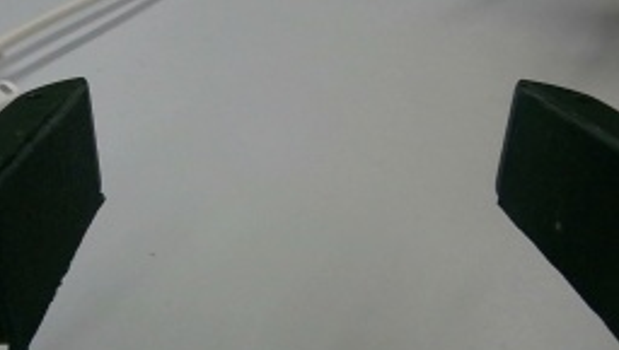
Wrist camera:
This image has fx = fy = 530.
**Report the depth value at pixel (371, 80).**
About 0.301 m.

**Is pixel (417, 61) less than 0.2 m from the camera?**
No.

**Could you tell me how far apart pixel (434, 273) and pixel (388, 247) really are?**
About 0.020 m.

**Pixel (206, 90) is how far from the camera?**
About 0.275 m.

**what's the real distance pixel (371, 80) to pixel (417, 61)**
About 0.040 m.

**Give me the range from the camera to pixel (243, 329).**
About 0.185 m.

